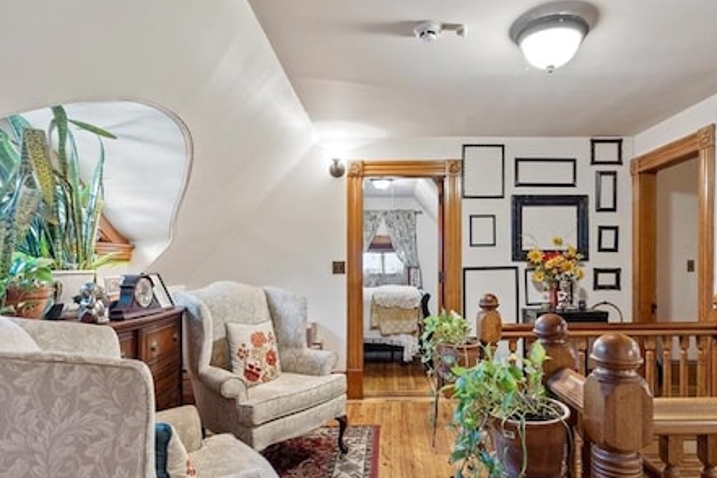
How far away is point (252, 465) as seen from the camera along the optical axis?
5.53 feet

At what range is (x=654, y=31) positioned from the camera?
1.96 m

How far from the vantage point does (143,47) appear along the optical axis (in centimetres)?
172

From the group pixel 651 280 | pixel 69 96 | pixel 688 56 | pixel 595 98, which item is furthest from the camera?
pixel 651 280

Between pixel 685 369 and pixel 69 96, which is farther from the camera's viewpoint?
pixel 685 369

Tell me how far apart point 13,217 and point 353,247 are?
2.38 metres

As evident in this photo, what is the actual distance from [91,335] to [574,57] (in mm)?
2547

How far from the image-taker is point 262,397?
2375mm

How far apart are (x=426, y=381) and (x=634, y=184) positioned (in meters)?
2.61

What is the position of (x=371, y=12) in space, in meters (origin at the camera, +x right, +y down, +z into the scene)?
(0.07, -0.95, 1.89)

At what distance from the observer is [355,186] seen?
3826mm

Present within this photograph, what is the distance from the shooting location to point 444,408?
3319 millimetres

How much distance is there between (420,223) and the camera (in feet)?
24.8

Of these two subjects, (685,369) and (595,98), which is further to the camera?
(595,98)

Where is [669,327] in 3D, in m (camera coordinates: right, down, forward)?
(1.81, 0.52, 2.34)

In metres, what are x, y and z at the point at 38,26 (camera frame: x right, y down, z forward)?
(-0.91, -0.61, 1.39)

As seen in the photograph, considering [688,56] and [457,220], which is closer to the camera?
[688,56]

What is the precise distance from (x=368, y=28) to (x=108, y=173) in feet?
6.16

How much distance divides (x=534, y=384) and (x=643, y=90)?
2.41 m

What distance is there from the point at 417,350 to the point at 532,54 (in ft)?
10.9

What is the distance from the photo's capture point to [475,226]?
3754 millimetres

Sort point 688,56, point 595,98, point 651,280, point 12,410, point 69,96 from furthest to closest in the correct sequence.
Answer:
point 651,280
point 595,98
point 688,56
point 69,96
point 12,410

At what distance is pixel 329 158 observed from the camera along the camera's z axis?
385 centimetres
